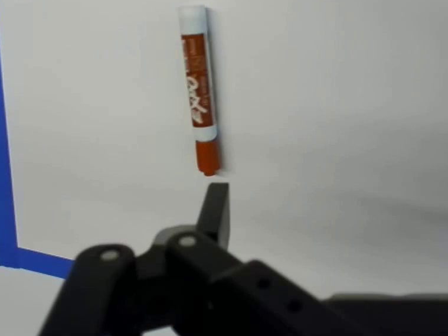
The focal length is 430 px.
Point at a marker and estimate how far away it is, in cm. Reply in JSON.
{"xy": [200, 81], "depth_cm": 30.1}
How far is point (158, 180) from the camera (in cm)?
35.3
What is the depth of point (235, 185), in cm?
34.1
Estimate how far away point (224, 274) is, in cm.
9.5
